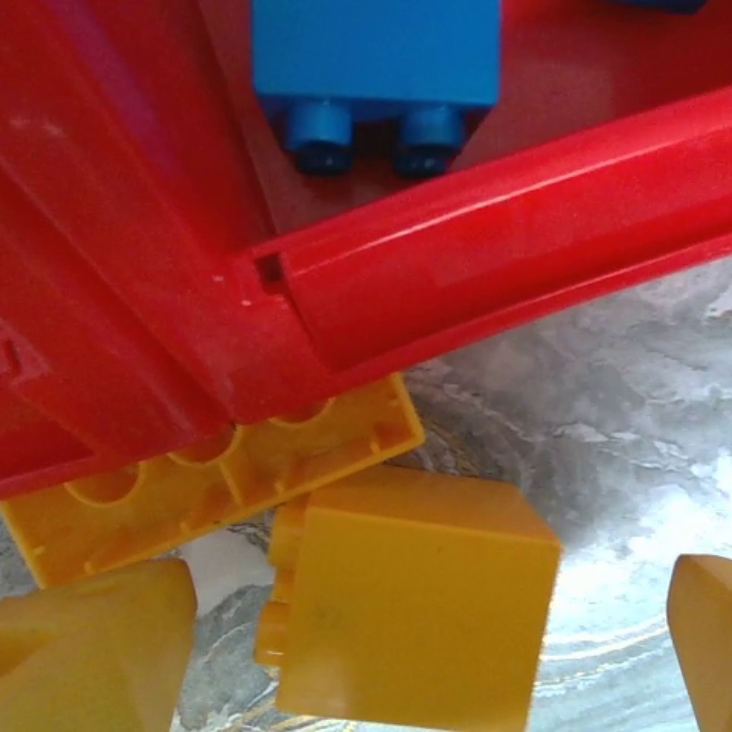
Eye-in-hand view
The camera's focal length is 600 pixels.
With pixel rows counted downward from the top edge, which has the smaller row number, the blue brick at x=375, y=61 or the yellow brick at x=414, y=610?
the blue brick

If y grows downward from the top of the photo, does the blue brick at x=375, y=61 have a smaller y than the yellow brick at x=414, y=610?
yes

